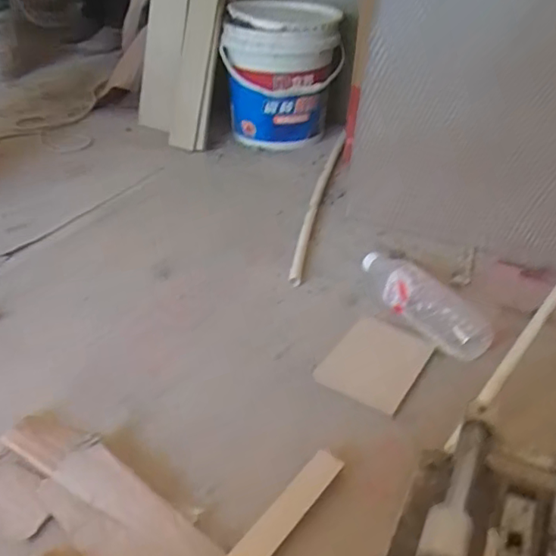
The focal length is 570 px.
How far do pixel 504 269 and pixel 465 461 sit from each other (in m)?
0.511

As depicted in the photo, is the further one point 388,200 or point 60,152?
point 60,152

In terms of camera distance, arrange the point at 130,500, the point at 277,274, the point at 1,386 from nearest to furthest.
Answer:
the point at 130,500 → the point at 1,386 → the point at 277,274

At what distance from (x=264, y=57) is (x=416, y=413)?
0.827 metres

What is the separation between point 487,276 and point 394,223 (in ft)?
0.599

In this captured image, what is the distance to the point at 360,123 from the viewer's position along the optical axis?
1.032 metres

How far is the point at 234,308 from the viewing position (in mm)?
826

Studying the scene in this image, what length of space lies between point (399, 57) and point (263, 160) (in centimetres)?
41.9

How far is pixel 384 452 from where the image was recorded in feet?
2.002

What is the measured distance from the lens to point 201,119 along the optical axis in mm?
1341

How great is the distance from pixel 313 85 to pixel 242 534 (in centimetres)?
96.8

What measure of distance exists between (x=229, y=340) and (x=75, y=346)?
0.204m

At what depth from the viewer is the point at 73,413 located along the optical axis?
65.0cm

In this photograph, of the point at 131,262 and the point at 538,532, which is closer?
the point at 538,532

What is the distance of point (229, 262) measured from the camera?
92.8cm

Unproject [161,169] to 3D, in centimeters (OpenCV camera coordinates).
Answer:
(-24.3, -22.7, 118.6)

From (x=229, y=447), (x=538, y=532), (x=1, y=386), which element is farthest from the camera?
(x=1, y=386)

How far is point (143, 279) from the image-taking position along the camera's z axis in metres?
0.877

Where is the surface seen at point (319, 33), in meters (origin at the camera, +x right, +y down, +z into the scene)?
(0.085, -0.501, 1.163)

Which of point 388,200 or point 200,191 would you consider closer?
point 388,200

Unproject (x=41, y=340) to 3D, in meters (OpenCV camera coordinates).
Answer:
(-0.319, 0.084, 0.765)

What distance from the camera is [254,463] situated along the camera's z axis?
0.607 meters

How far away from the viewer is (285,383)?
2.316ft
